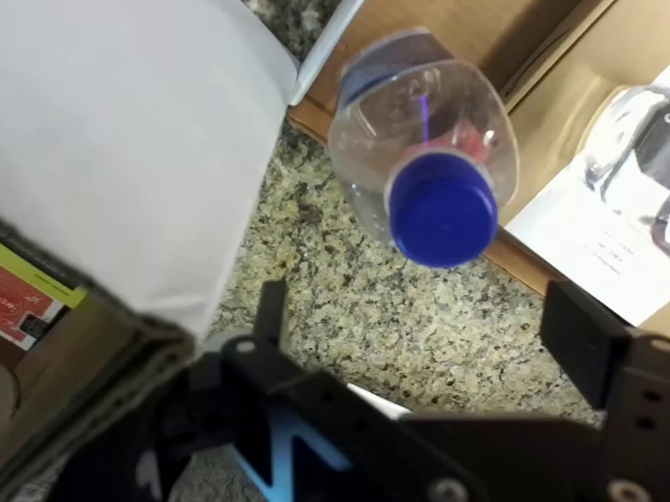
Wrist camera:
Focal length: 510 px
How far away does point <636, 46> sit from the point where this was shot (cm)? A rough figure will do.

25 centimeters.

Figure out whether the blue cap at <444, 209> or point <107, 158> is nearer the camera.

Point <107, 158>.

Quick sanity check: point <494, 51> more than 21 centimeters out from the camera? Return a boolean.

True

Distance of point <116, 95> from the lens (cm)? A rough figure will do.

10 centimeters.

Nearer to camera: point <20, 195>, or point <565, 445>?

Point <20, 195>.

